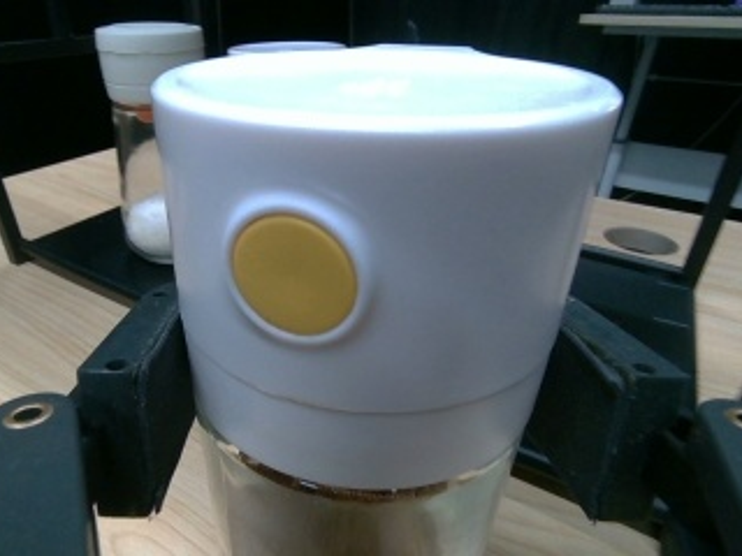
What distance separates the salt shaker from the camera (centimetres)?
25.4

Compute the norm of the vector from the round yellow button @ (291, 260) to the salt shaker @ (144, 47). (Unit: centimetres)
25.3

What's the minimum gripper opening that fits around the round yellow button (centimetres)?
1.2

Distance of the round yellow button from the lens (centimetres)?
4.5

